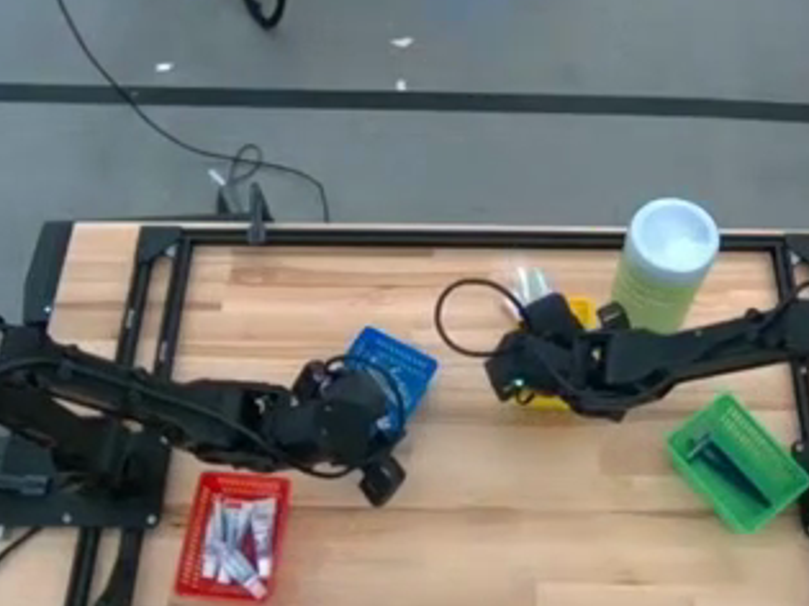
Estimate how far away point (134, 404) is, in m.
0.73
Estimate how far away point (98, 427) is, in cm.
90.5
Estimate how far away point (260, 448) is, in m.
0.78
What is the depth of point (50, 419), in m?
0.83
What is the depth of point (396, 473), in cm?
87.0
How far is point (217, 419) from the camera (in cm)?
77.1
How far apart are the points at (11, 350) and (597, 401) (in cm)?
53.6
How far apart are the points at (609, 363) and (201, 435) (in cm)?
40.3
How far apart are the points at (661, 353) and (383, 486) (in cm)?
32.0
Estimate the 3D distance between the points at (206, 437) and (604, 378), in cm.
39.0
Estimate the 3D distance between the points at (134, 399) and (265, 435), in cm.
12.3
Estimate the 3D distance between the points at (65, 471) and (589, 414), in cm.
57.6
